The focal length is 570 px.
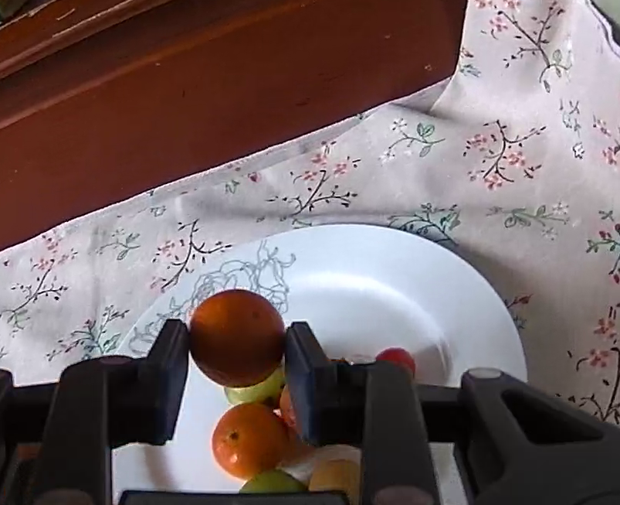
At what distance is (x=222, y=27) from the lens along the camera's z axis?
12.52 inches

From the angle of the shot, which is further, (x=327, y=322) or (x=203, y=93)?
(x=203, y=93)

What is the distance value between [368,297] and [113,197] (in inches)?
8.26

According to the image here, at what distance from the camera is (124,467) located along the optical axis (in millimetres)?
248

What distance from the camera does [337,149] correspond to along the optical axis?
0.374 metres

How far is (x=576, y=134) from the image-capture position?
294mm

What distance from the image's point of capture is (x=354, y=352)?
0.884 feet

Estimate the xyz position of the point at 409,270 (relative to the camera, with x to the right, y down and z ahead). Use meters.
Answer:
(0.050, 0.009, 0.284)

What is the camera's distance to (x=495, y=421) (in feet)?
0.257

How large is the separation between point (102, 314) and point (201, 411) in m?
0.113

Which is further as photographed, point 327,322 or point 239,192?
point 239,192

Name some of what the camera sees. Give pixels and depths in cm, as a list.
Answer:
- plate (394,289): 28.2 cm

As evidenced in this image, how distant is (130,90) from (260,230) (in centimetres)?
12.1

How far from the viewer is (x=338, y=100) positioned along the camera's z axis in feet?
1.205

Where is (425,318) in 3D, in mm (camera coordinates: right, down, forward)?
(55, 31, 266)

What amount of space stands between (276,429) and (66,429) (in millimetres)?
163

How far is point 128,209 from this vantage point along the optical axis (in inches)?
15.23

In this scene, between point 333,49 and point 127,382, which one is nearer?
point 127,382
